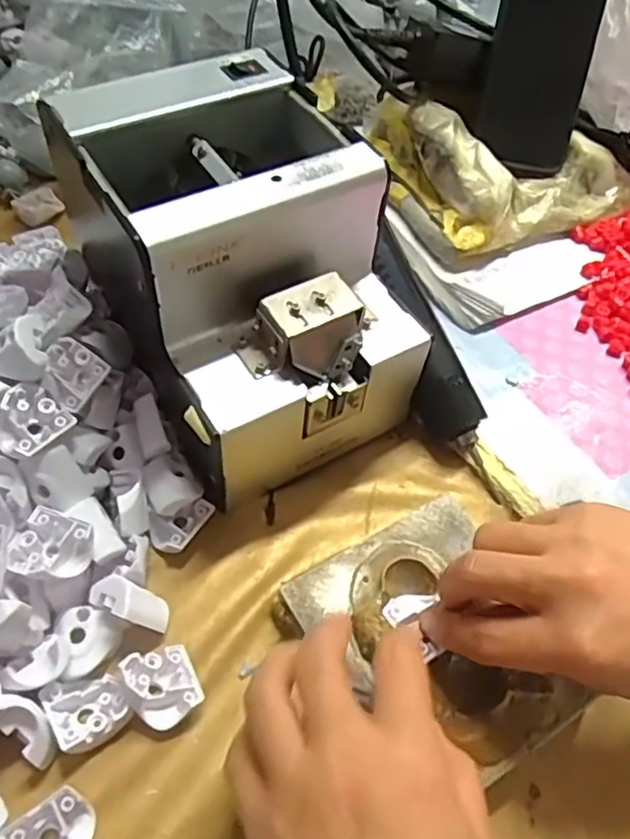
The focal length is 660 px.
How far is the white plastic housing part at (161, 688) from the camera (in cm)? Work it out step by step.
Edges: (134, 652), (166, 731)
True size: about 3.8 cm
Size in the image = sqrt((166 - 134)^2 + (731 - 652)^2) = 85 px
Distance from the camera = focal length * true size / size in the image = 660 * 3.8 / 85 = 29.5 cm
